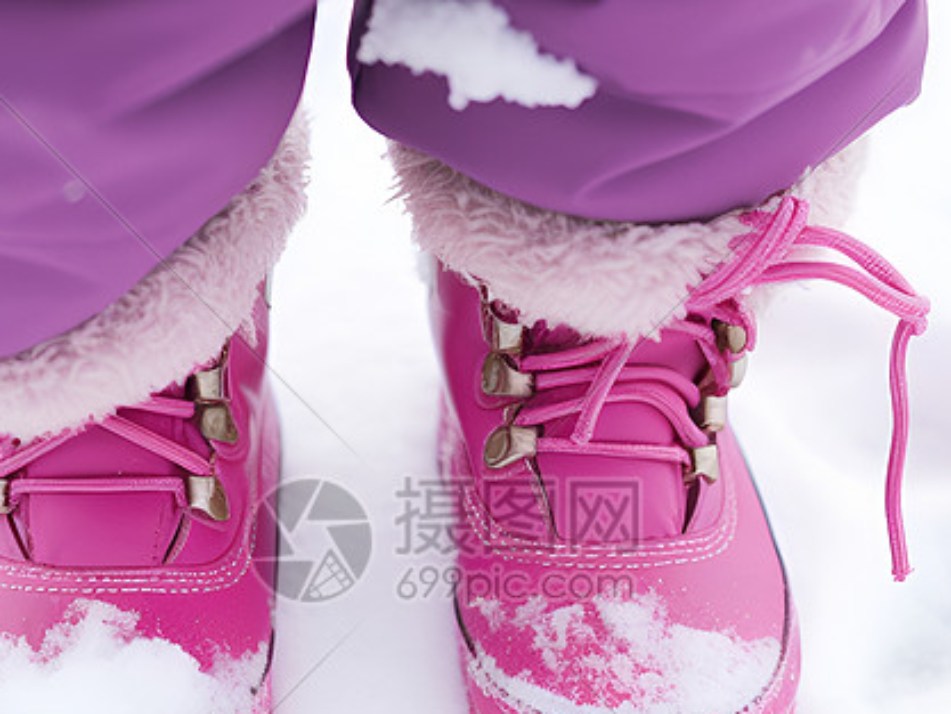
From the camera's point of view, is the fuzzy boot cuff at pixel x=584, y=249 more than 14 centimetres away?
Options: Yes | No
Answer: Yes
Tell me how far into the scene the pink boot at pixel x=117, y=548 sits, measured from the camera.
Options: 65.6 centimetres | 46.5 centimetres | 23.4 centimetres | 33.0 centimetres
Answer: 33.0 centimetres
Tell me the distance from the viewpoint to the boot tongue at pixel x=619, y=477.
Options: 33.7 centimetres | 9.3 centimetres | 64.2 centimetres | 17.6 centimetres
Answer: 33.7 centimetres
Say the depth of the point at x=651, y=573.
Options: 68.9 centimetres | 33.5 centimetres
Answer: 33.5 centimetres
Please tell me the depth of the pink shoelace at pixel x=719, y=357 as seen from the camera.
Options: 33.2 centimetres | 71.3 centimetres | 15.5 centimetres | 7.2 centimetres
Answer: 33.2 centimetres
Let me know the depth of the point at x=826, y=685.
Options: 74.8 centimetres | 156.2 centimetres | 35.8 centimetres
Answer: 35.8 centimetres
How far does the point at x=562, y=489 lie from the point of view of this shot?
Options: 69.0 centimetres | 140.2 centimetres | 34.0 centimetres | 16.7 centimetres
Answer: 34.0 centimetres
